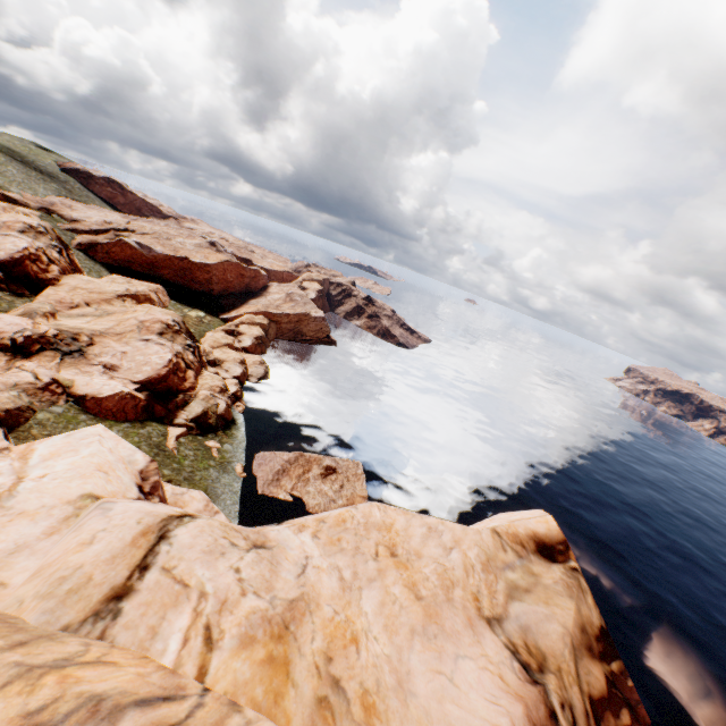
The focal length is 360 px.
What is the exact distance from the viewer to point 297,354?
251 ft

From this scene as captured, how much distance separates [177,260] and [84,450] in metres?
70.9

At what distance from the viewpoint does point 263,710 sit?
584 cm

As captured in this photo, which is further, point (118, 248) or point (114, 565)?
point (118, 248)

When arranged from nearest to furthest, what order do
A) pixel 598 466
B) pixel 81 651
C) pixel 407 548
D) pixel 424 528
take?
1. pixel 81 651
2. pixel 407 548
3. pixel 424 528
4. pixel 598 466

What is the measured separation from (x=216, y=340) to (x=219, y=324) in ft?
44.9

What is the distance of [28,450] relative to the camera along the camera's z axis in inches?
468

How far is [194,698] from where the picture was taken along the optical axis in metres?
4.86

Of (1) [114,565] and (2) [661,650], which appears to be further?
(2) [661,650]

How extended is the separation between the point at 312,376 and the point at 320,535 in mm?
58614

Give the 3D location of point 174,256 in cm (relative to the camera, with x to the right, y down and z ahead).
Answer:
(-3736, -2098, 7181)

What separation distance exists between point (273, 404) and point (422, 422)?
27672 millimetres

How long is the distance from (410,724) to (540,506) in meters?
56.4

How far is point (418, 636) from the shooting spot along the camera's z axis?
8.83m

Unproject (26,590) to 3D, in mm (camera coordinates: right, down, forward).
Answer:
(-6037, 4082, 6516)

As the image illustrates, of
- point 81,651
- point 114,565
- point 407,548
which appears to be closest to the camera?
point 81,651

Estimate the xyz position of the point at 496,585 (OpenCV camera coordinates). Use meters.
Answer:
(4.18, 6.98, 11.38)

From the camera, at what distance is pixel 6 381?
102 feet

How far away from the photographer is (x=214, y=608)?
23.1ft

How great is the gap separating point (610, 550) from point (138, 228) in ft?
337

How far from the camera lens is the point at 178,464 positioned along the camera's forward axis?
115 ft

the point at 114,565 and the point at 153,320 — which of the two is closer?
the point at 114,565

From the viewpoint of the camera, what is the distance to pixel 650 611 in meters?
41.8
